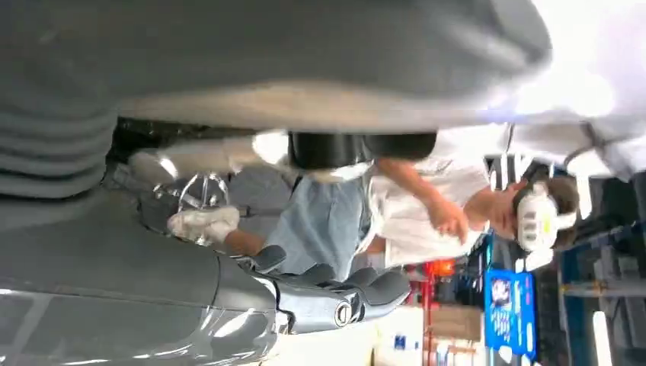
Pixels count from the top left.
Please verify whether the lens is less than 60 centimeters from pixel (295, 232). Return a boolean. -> False
